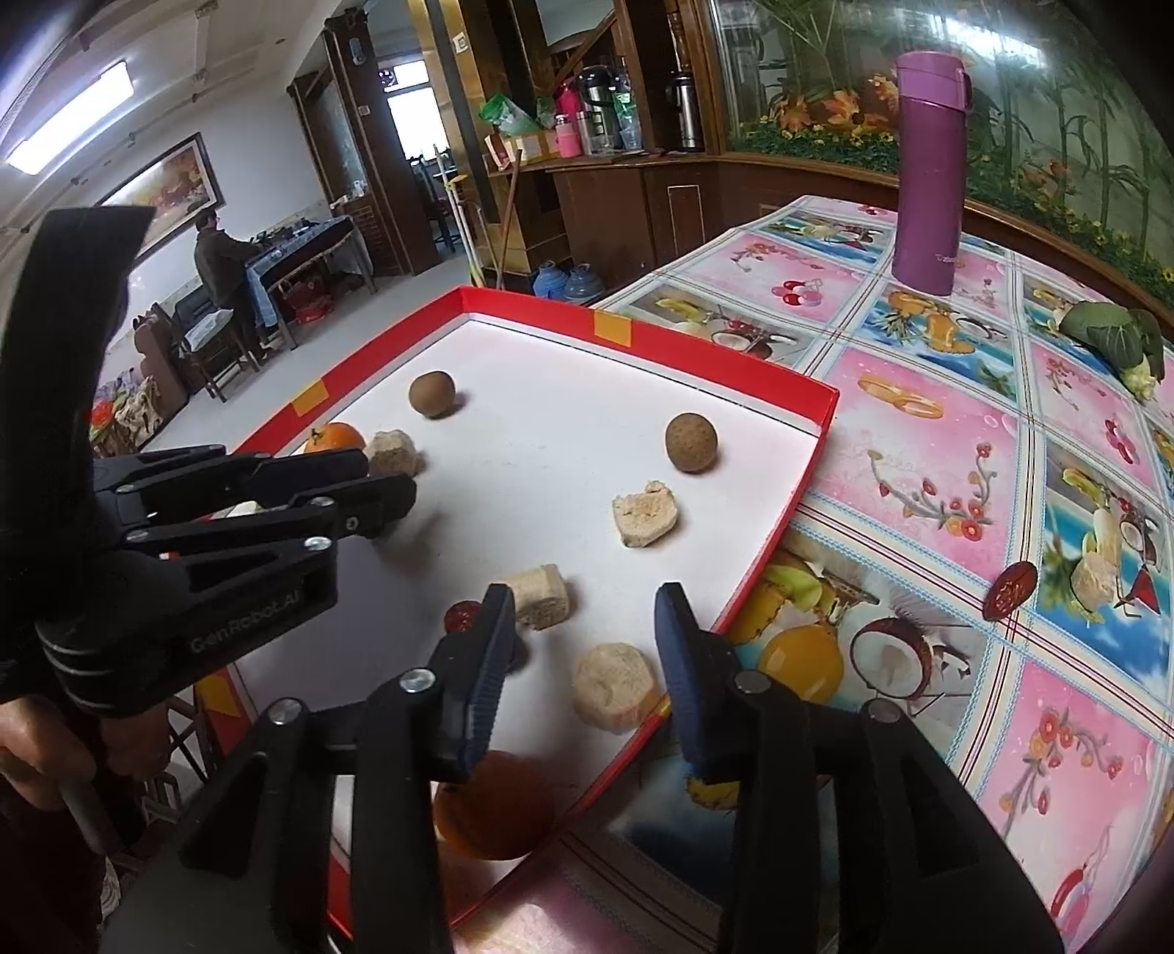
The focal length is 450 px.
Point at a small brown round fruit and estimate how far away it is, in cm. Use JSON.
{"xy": [690, 439], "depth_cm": 17.4}
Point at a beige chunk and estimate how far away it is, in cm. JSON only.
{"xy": [617, 690], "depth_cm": 11.8}
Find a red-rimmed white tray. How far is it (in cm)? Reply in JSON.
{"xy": [572, 395], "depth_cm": 22.9}
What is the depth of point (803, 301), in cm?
28.6
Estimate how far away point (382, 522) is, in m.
0.148
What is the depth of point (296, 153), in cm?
292.5
